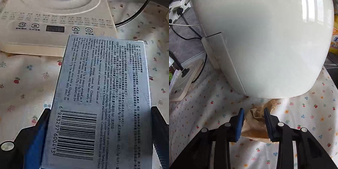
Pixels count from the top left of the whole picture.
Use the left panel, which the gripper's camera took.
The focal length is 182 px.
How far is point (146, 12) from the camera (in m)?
0.357
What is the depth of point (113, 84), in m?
0.120
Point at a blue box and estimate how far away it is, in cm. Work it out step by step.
Position in the image: (100, 112)
Edges: (52, 105), (150, 110)
Size in the image = sqrt((150 - 52)^2 + (110 - 105)^2) = 98 px
Physical size: about 6.2 cm
Distance from the camera = focal length * physical size / size in the image = 182 * 6.2 / 98 = 11.5 cm
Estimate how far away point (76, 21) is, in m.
0.250
